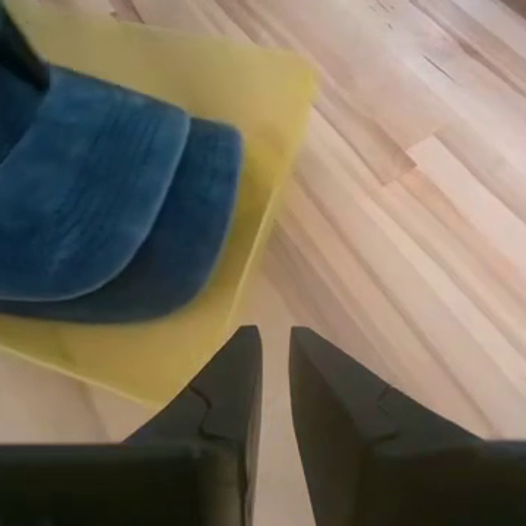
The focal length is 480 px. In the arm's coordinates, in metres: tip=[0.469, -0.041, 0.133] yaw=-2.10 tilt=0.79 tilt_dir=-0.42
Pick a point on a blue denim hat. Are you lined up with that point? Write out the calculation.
Blue denim hat: pixel (164, 278)
Spot straight below the gripper: (284, 419)
Error right in the picture ≈ -0.058 m
Error up in the picture ≈ 0.065 m
Picture right, in the arm's axes = (cos(yaw), sin(yaw)) = (cos(-2.10), sin(-2.10)) = (-0.505, -0.863)
Picture up, in the arm's axes = (-sin(yaw), cos(yaw)) = (0.863, -0.505)
Move = error right * picture right + error up * picture up = -0.058 * (-0.505, -0.863) + 0.065 * (0.863, -0.505) = (0.085, 0.017) m
New position = tip + move = (0.469, -0.041) + (0.085, 0.017) = (0.554, -0.024) m
Length of the move = sqrt(0.085^2 + 0.017^2) = 0.087 m
Lined up (within 0.02 m)? 0.087 >= 0.02, so no
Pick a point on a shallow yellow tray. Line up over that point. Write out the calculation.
Shallow yellow tray: pixel (241, 85)
Spot straight below the gripper: (284, 419)
Error right in the picture ≈ -0.021 m
Error up in the picture ≈ 0.216 m
Picture right, in the arm's axes = (cos(yaw), sin(yaw)) = (cos(-2.10), sin(-2.10)) = (-0.505, -0.863)
Picture up, in the arm's axes = (-sin(yaw), cos(yaw)) = (0.863, -0.505)
Move = error right * picture right + error up * picture up = -0.021 * (-0.505, -0.863) + 0.216 * (0.863, -0.505) = (0.197, -0.091) m
New position = tip + move = (0.469, -0.041) + (0.197, -0.091) = (0.666, -0.132) m
Length of the move = sqrt(0.197^2 + (-0.091)^2) = 0.217 m
Already lined up (within 0.02 m)? 0.217 >= 0.02, so no
